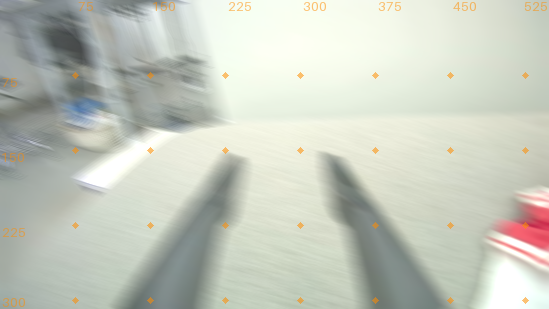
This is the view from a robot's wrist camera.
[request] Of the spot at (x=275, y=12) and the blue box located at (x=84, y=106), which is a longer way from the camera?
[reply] the blue box located at (x=84, y=106)
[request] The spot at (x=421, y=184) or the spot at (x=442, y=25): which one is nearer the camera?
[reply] the spot at (x=421, y=184)
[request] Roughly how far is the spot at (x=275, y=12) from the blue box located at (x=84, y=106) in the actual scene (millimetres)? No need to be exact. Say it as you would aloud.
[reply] one thousand four hundred thirteen millimetres
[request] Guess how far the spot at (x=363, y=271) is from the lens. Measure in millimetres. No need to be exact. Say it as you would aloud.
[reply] sixty-four millimetres
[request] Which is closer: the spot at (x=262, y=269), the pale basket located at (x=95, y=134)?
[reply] the spot at (x=262, y=269)
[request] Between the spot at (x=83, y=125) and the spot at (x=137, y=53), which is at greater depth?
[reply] the spot at (x=137, y=53)
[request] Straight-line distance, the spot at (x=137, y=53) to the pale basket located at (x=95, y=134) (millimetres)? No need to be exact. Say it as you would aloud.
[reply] one thousand eight hundred thirty-two millimetres
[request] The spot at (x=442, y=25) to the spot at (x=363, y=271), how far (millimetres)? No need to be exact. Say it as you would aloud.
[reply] six hundred twenty-three millimetres
